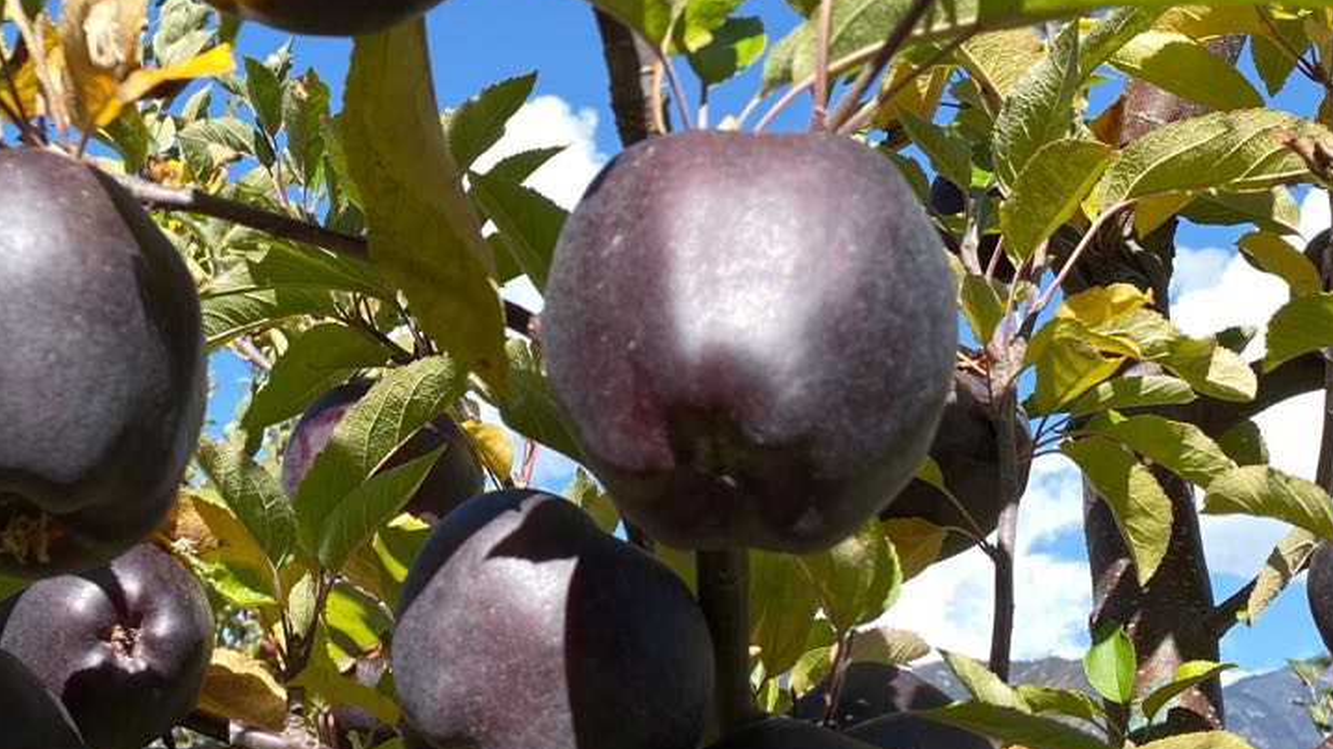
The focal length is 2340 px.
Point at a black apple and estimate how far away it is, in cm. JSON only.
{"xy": [748, 338], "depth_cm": 42.4}
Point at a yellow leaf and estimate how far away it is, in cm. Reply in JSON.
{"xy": [419, 199], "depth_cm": 50.7}
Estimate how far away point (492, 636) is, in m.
0.502
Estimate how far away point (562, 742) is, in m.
0.490
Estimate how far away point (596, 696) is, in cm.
48.9
